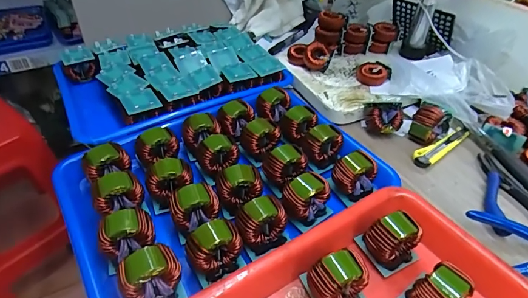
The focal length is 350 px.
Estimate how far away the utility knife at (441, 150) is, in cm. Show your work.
Opposite edges: (413, 163), (469, 133)
Real span parallel to the image plane ≈ 8.6 cm
Span in pixels = sqrt((469 - 413)^2 + (163 - 133)^2) = 64 px
Distance from the camera = focal length * real span / span in pixels = 350 * 8.6 / 64 = 47.0 cm
